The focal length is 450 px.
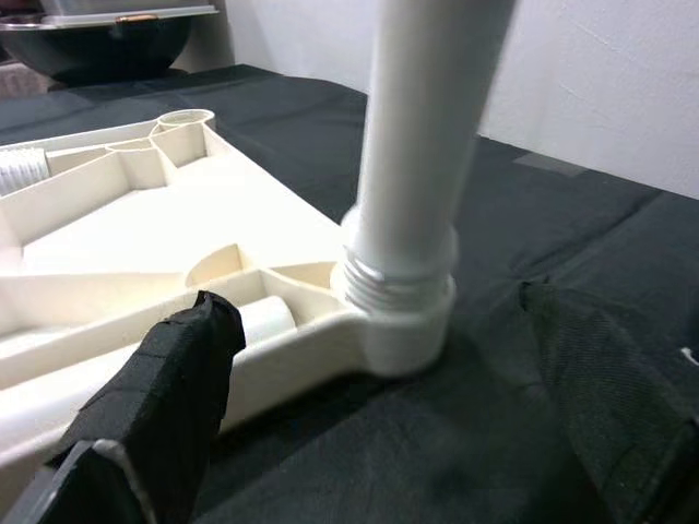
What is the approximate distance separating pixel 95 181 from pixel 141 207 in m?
0.042

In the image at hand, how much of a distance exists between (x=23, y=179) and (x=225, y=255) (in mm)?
204

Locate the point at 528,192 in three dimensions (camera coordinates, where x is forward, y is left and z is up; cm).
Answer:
(38.3, -15.0, 5.8)

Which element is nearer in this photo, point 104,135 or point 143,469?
point 143,469

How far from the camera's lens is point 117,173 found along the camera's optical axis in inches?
14.70

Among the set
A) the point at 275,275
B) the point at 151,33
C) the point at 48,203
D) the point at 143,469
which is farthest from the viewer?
the point at 151,33

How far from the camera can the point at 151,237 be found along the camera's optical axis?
0.317 meters

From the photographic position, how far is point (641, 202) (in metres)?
0.364

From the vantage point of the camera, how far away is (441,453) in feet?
0.554

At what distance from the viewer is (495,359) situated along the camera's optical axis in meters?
0.209

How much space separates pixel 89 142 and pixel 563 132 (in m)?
0.440

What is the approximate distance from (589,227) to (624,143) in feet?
0.412

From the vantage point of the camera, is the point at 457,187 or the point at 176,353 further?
the point at 457,187

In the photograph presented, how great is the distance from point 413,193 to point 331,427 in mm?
98

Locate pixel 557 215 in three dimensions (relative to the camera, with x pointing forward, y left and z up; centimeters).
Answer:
(34.4, -15.7, 3.4)

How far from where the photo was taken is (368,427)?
18.0 cm

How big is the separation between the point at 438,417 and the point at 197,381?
131 millimetres

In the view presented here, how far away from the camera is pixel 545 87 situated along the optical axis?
0.434 m

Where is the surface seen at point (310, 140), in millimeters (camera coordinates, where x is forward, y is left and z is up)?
(494, 46, 132)

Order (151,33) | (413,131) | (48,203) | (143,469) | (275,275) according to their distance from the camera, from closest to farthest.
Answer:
(143,469), (413,131), (275,275), (48,203), (151,33)

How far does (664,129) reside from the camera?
367 millimetres

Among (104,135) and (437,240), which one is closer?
(437,240)

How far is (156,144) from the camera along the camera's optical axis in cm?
39.4
